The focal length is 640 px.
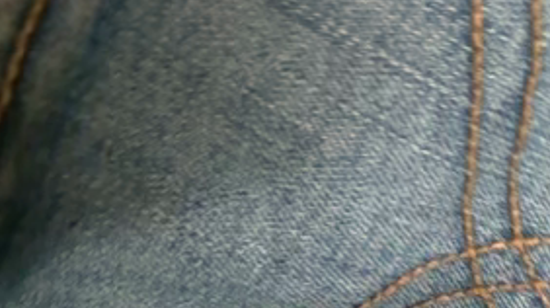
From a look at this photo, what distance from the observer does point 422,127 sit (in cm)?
10.4

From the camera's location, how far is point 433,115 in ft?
0.340

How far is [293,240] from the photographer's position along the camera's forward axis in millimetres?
101

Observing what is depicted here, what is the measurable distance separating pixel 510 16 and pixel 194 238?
0.064 m

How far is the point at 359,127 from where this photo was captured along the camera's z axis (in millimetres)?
102

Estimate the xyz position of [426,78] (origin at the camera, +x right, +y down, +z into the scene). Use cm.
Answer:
(2.5, -1.3, 10.4)

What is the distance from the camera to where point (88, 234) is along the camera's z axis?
9.9 cm

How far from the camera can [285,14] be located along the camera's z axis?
4.02 inches

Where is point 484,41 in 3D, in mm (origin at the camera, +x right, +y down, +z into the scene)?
(36, -19, 104)

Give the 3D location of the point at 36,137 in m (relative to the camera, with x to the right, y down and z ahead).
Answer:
(-0.035, -0.002, 0.100)

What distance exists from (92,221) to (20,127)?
0.017 meters

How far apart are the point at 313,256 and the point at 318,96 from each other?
26mm

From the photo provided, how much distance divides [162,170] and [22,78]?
2.4 cm

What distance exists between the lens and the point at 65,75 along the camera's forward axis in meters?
0.100

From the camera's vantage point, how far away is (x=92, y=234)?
0.325 ft

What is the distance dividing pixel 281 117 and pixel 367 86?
0.049ft

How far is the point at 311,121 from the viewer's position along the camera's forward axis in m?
0.102

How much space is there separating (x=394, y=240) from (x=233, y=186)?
1.09 inches
